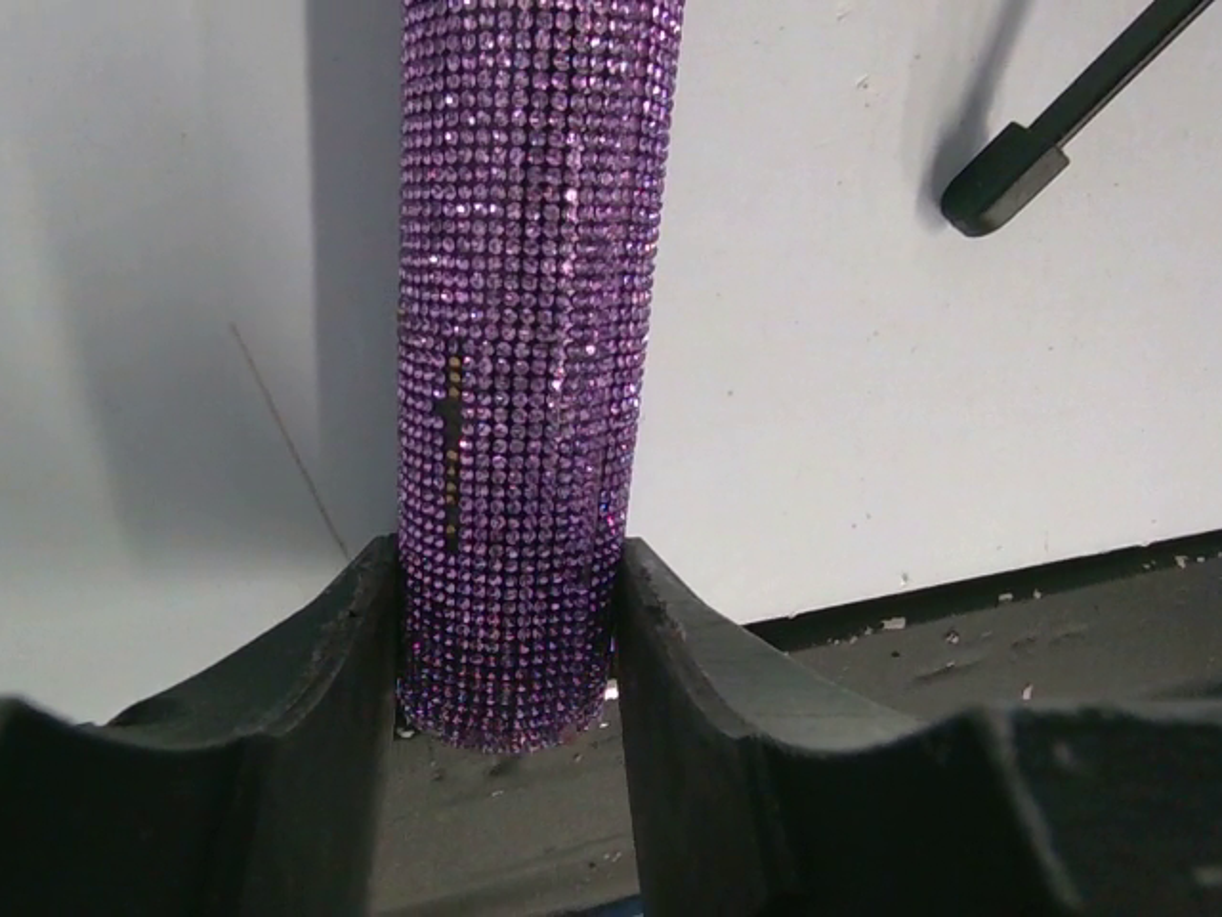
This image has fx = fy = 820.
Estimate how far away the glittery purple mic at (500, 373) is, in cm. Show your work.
Actual size ≈ 3.7 cm
Edge pixels: (397, 370), (641, 378)
Size in the image = sqrt((641 - 397)^2 + (378 - 370)^2) = 244 px
Distance = focal length * actual size / size in the image = 820 * 3.7 / 244 = 12.4 cm
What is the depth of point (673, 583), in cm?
11.9
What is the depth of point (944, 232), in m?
0.18
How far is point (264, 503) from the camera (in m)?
0.14
